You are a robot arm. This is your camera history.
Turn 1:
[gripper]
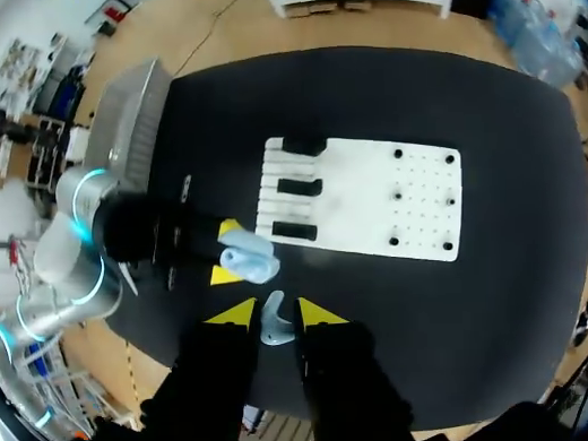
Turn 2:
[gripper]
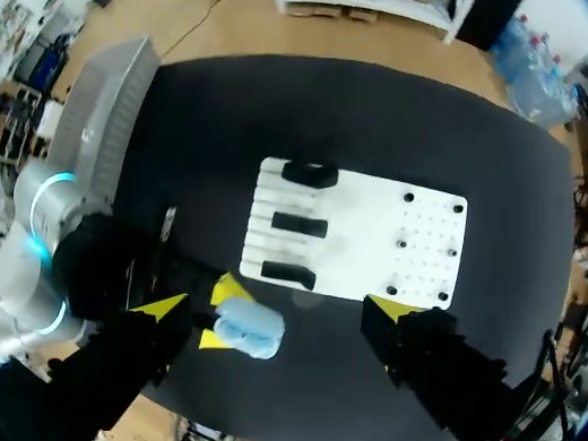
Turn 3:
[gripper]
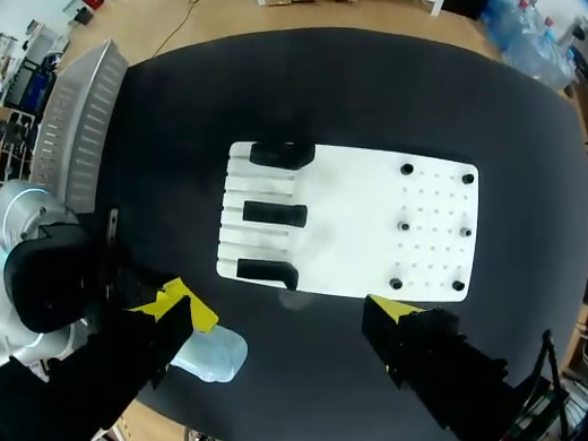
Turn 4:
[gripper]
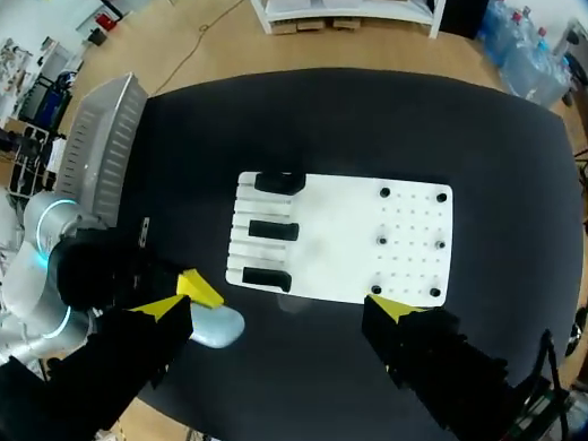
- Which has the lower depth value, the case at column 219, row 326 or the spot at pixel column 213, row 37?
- the case at column 219, row 326
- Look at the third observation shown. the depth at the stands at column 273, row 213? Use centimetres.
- 23.3 cm
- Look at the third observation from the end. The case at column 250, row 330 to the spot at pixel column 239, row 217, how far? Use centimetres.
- 19.1 cm
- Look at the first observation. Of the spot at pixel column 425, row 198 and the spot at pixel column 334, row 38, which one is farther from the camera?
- the spot at pixel column 334, row 38
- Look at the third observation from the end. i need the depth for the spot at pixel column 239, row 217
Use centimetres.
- 31.7 cm
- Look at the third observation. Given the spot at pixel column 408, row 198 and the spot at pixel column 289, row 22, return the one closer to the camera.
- the spot at pixel column 408, row 198
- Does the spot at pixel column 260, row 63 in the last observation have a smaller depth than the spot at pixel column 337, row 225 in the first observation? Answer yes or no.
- no
